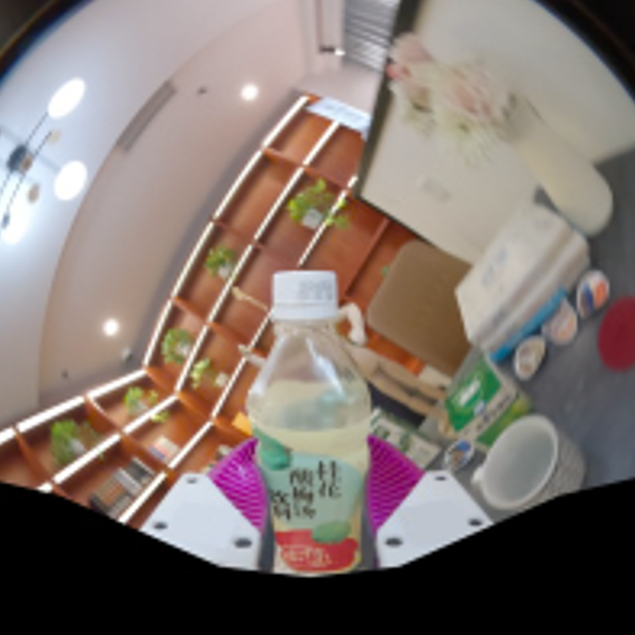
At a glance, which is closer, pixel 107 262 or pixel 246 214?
pixel 107 262

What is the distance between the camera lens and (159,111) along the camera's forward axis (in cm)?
108.3

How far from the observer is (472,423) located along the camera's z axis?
26.8 centimetres

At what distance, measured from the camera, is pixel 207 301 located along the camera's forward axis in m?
2.42

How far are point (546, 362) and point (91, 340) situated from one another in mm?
2510

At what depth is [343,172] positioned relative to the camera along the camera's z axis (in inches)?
87.23

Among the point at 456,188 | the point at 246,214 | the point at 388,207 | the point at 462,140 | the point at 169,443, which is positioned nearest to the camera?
the point at 462,140

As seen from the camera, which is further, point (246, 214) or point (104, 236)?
point (246, 214)

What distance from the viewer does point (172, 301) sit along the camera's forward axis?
2.30 m

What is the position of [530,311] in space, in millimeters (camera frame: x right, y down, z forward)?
(285, -10, 295)

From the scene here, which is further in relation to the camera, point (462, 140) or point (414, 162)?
point (414, 162)

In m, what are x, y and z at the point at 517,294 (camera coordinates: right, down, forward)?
(0.262, -0.030, 0.299)

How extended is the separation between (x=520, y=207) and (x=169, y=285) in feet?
8.53

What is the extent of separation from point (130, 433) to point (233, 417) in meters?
1.04

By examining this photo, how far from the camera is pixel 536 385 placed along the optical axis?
0.26 m

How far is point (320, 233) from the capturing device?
7.588ft

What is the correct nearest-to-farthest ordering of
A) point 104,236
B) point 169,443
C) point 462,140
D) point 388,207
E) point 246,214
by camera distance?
point 462,140 < point 388,207 < point 104,236 < point 169,443 < point 246,214

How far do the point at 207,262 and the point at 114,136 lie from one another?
1441 mm

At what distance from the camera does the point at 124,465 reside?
1.47 metres

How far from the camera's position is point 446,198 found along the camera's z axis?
77.1 cm

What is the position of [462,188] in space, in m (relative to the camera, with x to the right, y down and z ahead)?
(0.418, -0.370, 0.668)

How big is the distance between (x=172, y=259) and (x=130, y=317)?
25.11 inches

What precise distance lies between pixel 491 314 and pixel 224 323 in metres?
2.37
